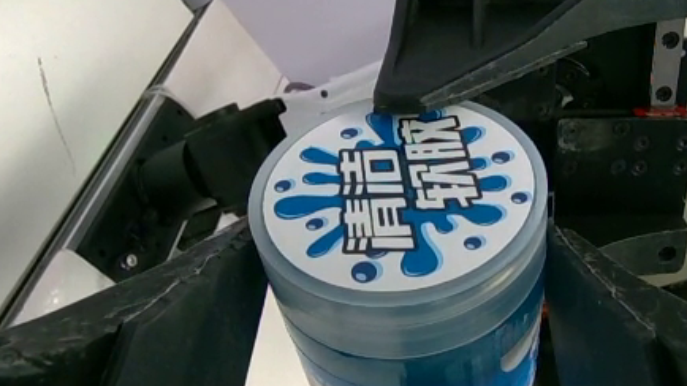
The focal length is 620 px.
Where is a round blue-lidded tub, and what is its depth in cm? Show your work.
Location: (399, 227)
Opposite edges: (270, 279), (542, 284)
Size in the image = sqrt((542 - 270)^2 + (284 - 279)^2) = 272 px
Physical size ≈ 5.5 cm
Distance = focal length * physical size / size in the image = 620 * 5.5 / 272 = 12.5 cm
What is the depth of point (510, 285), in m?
0.12
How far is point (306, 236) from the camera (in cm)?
12.3
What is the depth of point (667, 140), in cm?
22.9
